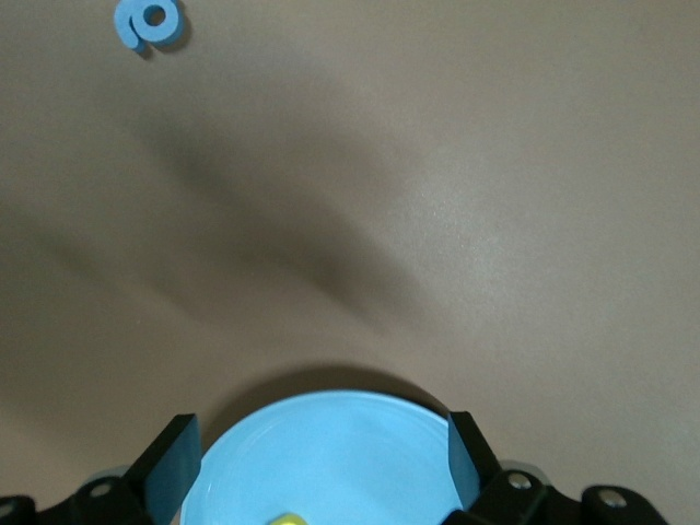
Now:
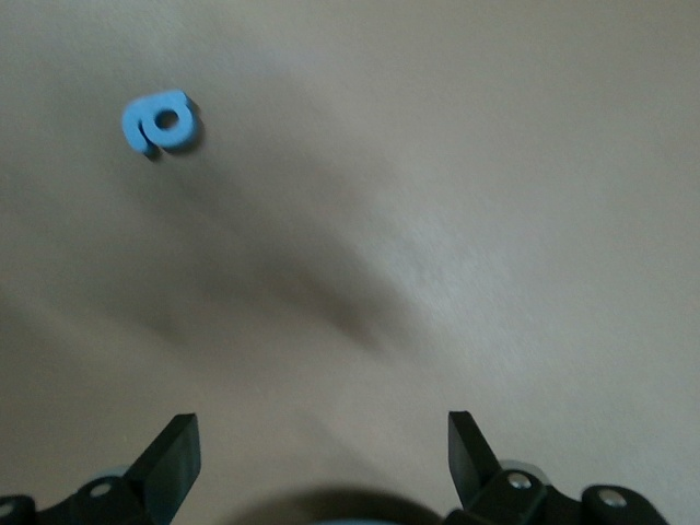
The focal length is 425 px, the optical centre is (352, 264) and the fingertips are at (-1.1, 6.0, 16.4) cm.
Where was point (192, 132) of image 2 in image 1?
[179, 29]
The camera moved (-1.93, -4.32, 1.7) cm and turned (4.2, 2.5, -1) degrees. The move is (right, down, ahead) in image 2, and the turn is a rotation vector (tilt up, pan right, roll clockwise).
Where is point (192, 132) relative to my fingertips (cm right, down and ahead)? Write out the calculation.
In image 1: (179, 29)
Lens distortion: small
Without the rotation = (179, 29) rotated by (-4.2, -2.5, 1) degrees = (168, 61)
Shift in y = 61 - 132 = -71 px
Pixels from centre = 61 - 264 = -203 px
Depth = (focal length * move down - pixels from centre * move ahead) / shift = (425 * (-4.32) - (-203) * 1.7) / (-71) = (-1836 - (-345.1)) / (-71) = -1490.9 / (-71) = 21.0 cm
Right of the camera = (x - centre x) * depth / focal length = (192 - 352) * 21.0 / 425 = -7.9 cm
Down from the camera = (y - centre y) * depth / focal length = (132 - 264) * 21.0 / 425 = -6.5 cm
Offset = (right, down, depth) - fingertips = (-7.9, -6.5, 21.0) - (-1.1, 6.0, 16.4) = (-6.8, -12.5, 4.6) cm
Would the fingertips close on that exact spot? no
